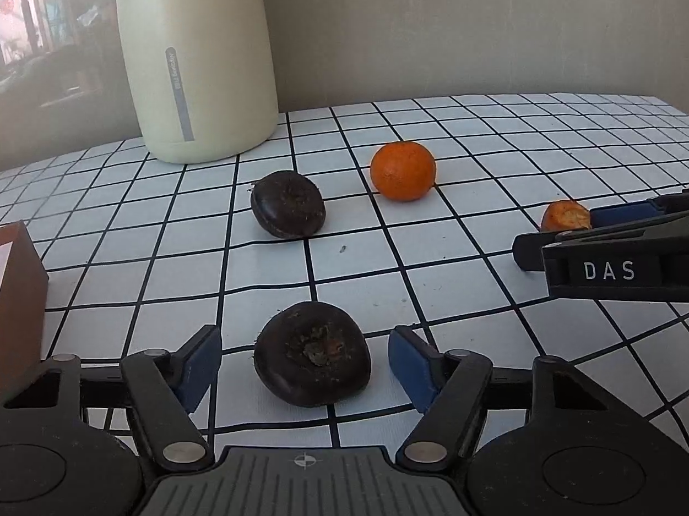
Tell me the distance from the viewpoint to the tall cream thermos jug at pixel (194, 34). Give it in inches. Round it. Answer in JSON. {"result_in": 11}
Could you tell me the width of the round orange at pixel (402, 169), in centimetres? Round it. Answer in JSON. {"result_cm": 4}
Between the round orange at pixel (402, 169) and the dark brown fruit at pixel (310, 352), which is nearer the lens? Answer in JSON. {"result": "dark brown fruit"}
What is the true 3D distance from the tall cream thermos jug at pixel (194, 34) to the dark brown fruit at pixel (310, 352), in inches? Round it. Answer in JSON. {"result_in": 10}
